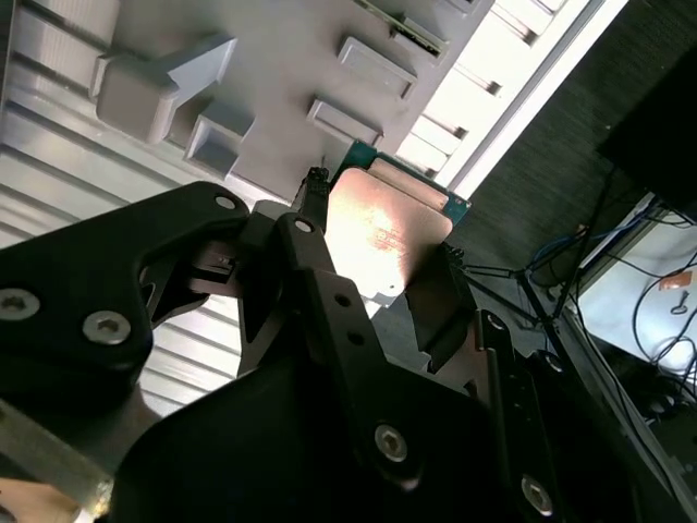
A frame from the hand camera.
- depth separation the point at 65,303 to the point at 48,227 (centimeters): 33.0
- depth separation the point at 241,204 to the point at 234,157 (centimeters): 23.3
- depth separation the point at 497,329 to the point at 583,202 (centimeters): 116.6
- the point at 609,333 distance to camera (centimeters): 140.1
- distance from the point at 241,204 to the point at 497,329 (centimeters): 7.4
